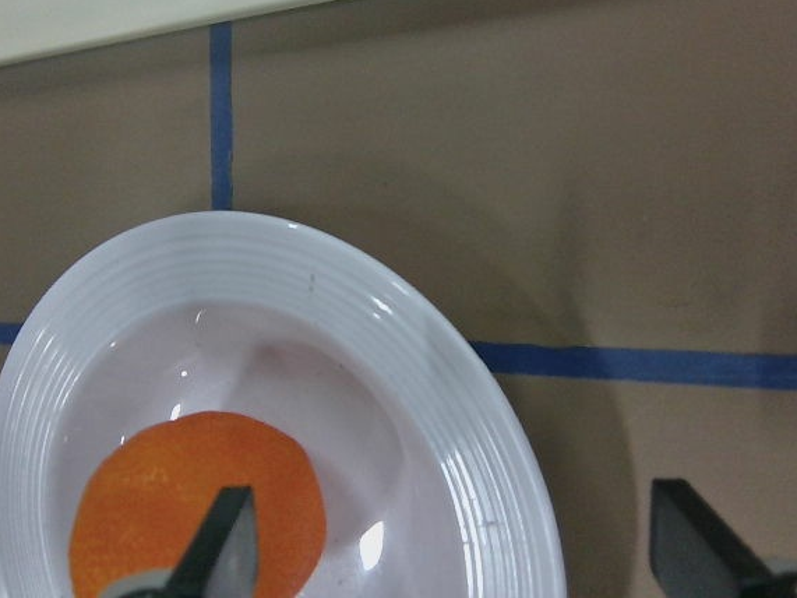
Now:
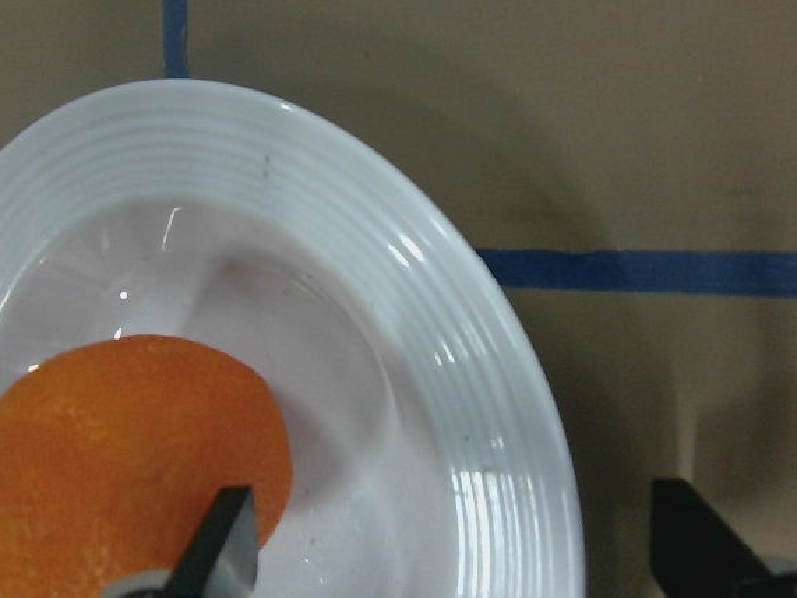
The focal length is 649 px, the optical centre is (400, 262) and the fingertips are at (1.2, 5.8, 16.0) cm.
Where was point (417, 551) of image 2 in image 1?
[430, 590]
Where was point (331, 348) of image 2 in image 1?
[357, 421]
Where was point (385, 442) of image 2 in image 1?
[403, 498]
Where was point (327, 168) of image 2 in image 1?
[362, 288]
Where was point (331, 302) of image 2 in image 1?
[358, 385]
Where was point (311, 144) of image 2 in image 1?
[349, 269]
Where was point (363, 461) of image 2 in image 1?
[384, 513]
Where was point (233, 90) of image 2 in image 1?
[283, 223]
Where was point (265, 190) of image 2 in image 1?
[310, 301]
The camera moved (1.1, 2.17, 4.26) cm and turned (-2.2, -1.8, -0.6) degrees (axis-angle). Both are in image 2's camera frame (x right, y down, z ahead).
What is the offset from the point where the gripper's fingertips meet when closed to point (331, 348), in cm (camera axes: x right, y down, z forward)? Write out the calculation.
Match in image 1: (357, 421)
Lens distortion: small
Corrected for the turn = (357, 421) rotated by (2.2, 1.8, 0.6) degrees = (376, 394)
Parallax in y = 394 - 348 = 46 px
Pixels from centre = 394 - 262 = 132 px
Depth = (focal length × move down - pixels from centre × move ahead) / parallax = (649 × 2.17 - 132 × 4.26) / 46 = (1408.33 - 562.32) / 46 = 846.01 / 46 = 18.4 cm
Right of the camera = (x - centre x) × depth / focal length = (331 - 400) × 18.4 / 649 = -2.0 cm
Down from the camera = (y - centre y) × depth / focal length = (348 - 262) × 18.4 / 649 = 2.4 cm
Offset = (right, down, depth) - fingertips = (-2.0, 2.4, 18.4) - (1.2, 5.8, 16.0) = (-3.2, -3.4, 2.4) cm
Between the fingers? no
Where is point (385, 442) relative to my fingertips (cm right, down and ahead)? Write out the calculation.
Match in image 1: (403, 498)
Lens distortion: small
Corrected for the turn = (403, 498) rotated by (2.2, 1.8, 0.6) degrees = (421, 470)
Parallax in x = 421 - 385 = 36 px
Pixels from centre = 421 - 400 = 21 px
Depth = (focal length × move right - pixels from centre × move ahead) / parallax = (649 × 1.1 - 21 × 4.26) / 36 = (713.9 - 89.46) / 36 = 624.44 / 36 = 17.3 cm
Right of the camera = (x - centre x) × depth / focal length = (385 - 400) × 17.3 / 649 = -0.4 cm
Down from the camera = (y - centre y) × depth / focal length = (442 - 262) × 17.3 / 649 = 4.8 cm
Offset = (right, down, depth) - fingertips = (-0.4, 4.8, 17.3) - (1.2, 5.8, 16.0) = (-1.6, -1.0, 1.3) cm
Between the fingers? maybe
